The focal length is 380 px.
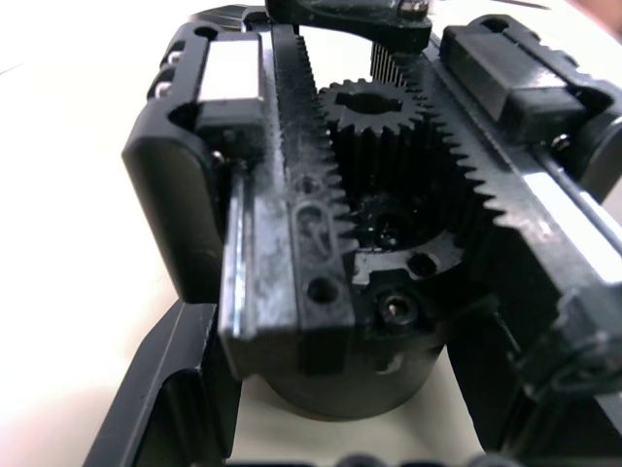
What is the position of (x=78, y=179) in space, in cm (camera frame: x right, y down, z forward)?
(-8.9, -2.0, 14.6)

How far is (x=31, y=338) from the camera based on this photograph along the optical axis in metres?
0.10

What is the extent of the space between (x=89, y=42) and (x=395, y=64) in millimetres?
273

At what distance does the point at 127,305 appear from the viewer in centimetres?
10.4

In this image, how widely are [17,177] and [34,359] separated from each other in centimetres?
8.8

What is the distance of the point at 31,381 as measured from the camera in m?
0.09

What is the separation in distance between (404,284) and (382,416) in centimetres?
4.5

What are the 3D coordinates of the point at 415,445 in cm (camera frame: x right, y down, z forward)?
(2.2, 4.5, 8.1)

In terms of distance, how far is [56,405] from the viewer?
0.08 m

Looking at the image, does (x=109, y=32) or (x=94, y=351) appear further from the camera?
(x=109, y=32)

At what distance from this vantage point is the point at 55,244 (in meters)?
0.12

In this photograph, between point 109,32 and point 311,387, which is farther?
point 109,32

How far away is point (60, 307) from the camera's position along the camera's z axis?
10.2 cm

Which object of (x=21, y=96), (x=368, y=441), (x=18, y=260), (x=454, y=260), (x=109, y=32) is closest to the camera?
(x=454, y=260)

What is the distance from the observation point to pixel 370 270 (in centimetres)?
5.5

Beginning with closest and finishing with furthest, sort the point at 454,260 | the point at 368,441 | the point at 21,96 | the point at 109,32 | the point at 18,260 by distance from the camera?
1. the point at 454,260
2. the point at 368,441
3. the point at 18,260
4. the point at 21,96
5. the point at 109,32

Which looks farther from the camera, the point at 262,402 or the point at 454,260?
the point at 262,402

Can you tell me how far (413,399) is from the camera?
88mm

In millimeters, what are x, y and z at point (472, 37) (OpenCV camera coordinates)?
(26, -31, 61)

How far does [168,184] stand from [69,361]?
7.0 cm

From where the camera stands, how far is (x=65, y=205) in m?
0.13

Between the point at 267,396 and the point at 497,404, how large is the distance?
4.8 centimetres

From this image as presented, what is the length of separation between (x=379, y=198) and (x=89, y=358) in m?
0.08
